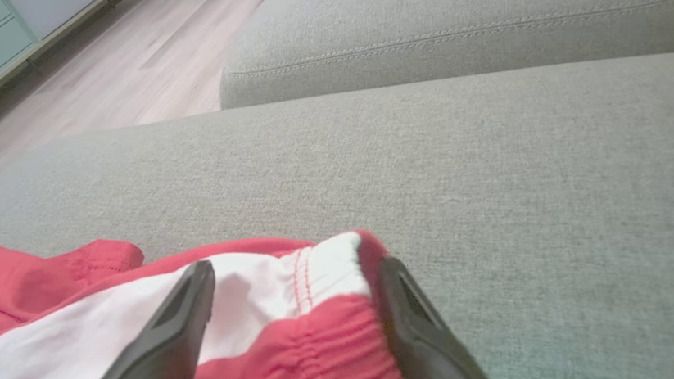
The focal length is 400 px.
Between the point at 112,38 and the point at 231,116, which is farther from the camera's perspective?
the point at 112,38

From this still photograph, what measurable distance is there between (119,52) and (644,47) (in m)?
2.19

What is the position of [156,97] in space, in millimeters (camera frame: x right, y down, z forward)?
(-652, -332, 1441)

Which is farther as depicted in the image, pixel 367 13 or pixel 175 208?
pixel 367 13

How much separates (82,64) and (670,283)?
2.50 metres

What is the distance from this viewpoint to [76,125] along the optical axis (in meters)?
1.47

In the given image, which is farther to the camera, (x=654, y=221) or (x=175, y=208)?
(x=175, y=208)

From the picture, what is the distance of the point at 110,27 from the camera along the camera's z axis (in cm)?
247.5

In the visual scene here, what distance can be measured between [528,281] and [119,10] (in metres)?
3.28

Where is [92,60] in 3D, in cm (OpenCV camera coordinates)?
(-127.7, -68.1, 206.0)

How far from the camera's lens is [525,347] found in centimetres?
14.0

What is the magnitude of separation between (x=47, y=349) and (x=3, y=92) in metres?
2.79

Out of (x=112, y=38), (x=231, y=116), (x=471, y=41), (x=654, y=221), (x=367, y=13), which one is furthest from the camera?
(x=112, y=38)

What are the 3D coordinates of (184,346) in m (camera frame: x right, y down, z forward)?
(-0.031, 0.032, 0.077)

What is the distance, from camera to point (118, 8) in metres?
2.81

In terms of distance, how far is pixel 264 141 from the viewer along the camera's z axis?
29.9 centimetres

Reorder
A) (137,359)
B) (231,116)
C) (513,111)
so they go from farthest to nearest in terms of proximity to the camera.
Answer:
(231,116)
(513,111)
(137,359)

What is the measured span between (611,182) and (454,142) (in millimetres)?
76

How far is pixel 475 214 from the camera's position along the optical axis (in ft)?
0.62

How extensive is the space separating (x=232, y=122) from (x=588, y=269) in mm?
283

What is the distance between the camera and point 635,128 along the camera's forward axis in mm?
212

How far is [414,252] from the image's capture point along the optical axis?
0.590ft

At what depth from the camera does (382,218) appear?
200mm
